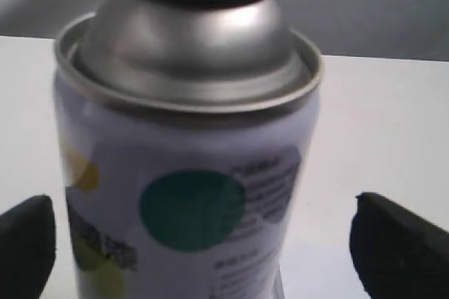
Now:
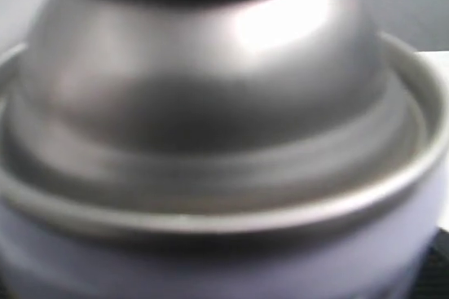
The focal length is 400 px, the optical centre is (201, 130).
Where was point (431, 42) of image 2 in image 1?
[378, 50]
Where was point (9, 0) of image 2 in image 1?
out of view
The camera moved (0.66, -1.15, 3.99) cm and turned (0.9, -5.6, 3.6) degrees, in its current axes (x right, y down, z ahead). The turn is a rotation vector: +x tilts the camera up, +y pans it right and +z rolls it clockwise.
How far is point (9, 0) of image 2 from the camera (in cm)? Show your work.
Same point in image 1: out of view, so can't triangulate
Estimated depth: about 56.9 cm
